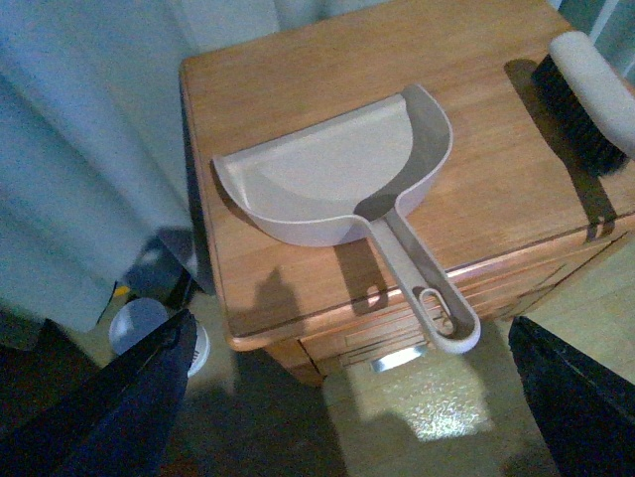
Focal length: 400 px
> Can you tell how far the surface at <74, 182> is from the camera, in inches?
21.2 inches
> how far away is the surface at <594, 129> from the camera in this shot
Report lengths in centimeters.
36.0 centimeters
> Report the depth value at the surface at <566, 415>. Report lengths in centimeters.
8.2 centimeters
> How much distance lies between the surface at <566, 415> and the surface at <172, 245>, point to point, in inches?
26.1 inches
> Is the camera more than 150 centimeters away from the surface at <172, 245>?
No
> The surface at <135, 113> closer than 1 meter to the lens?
Yes
